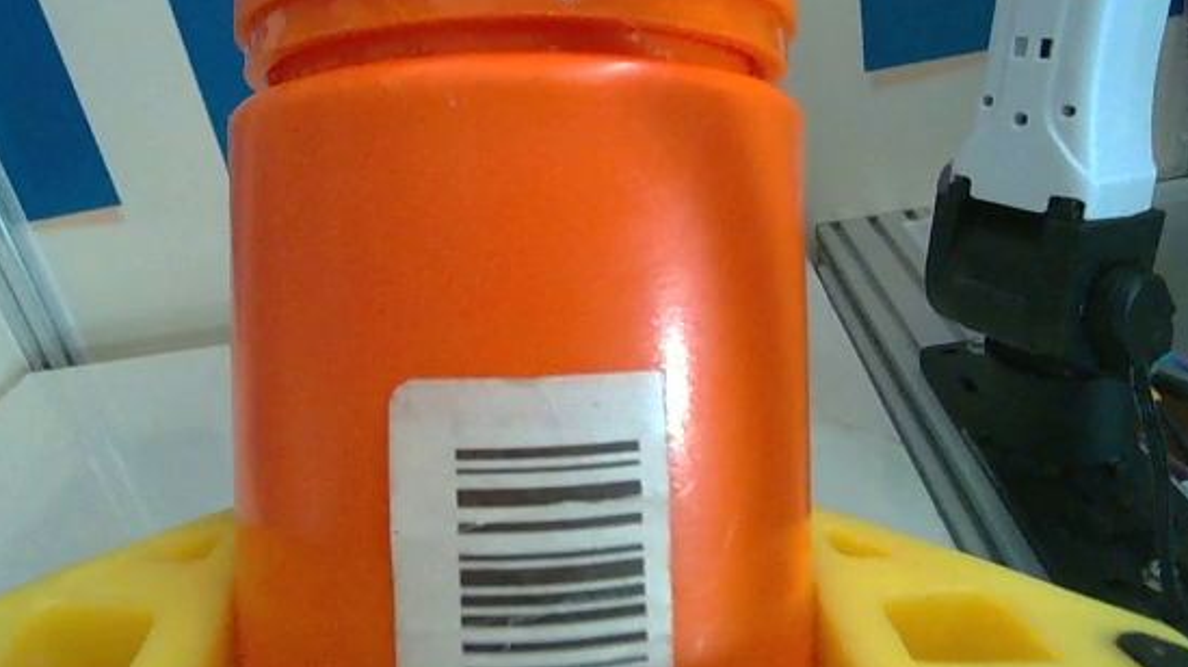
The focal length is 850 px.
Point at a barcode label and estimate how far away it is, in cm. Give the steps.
Location: (522, 564)
Edge pixels: (393, 568), (670, 562)
Span in the image = √((670 − 393)² + (568 − 562)²) = 277 px
Real span ≈ 1.9 cm
Distance from the camera = focal length × real span ÷ span in the image = 850 × 1.9 ÷ 277 = 5.8 cm
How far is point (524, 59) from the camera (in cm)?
5.9
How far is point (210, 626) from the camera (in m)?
0.07
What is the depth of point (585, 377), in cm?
5.8
